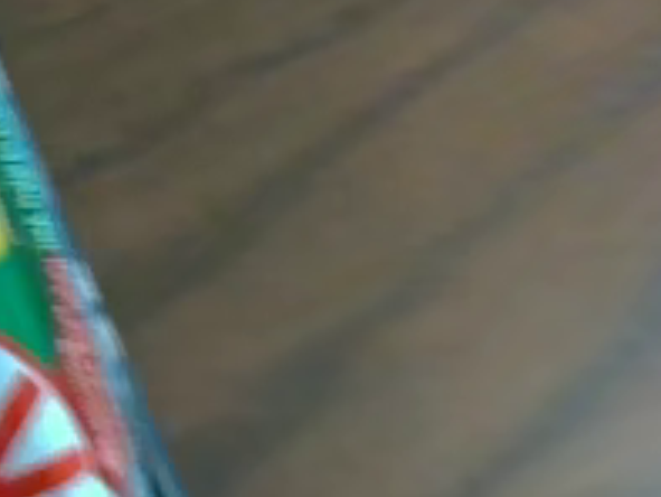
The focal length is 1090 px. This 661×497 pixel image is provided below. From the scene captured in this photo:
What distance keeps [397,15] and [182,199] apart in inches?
1.44

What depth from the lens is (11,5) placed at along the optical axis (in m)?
0.128

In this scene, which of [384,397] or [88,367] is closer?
[88,367]

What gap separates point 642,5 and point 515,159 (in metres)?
0.027

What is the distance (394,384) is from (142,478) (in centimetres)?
4.2

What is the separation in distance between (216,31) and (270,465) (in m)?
0.053

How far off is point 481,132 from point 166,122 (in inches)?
1.60

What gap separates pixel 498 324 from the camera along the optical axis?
0.146 meters

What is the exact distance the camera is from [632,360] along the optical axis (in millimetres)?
153

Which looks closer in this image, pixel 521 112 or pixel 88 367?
pixel 88 367

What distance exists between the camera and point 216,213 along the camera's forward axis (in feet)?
0.440

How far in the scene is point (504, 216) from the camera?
0.149 m

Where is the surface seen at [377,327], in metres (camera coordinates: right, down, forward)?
(0.005, 0.010, 0.140)

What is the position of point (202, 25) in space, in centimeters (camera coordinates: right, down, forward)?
(-1.6, -2.7, 13.7)

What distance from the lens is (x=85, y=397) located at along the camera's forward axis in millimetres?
101

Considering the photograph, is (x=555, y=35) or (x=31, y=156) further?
(x=555, y=35)

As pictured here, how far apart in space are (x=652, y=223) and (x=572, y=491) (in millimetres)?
36

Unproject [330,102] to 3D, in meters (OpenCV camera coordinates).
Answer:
(-0.001, -0.018, 0.142)

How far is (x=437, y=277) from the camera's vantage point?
5.67 inches

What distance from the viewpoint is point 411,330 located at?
0.465ft

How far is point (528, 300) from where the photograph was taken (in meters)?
0.148
